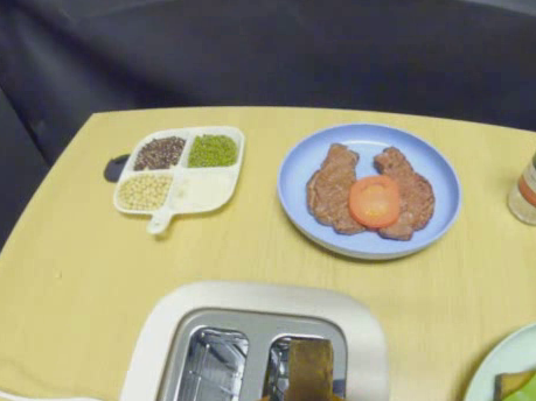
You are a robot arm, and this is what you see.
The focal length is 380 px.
Tell me how wide the blue plate at pixel <296, 161> is. No need to be exact. Spell it out.
two hundred twelve millimetres
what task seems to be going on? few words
Putting bread in or taking it out of a toaster
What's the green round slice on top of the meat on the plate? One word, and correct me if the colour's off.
Red
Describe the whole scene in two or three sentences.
A light wood-look table holds a toaster at the bottom, a blue plate with two brown steak-like pieces and a tomato slice, and a white divided tray with dark, green and pale yellow grains or beans. Part of a jar or can shows at the right edge, and part of a pale green plate with food is in the lower right corner. The background behind the table is dark.
How far is it from the white toaster at pixel <366, 318> over to the blue plate at pixel <296, 161>? No need to be exact. Spell it out.
three hundred twelve millimetres
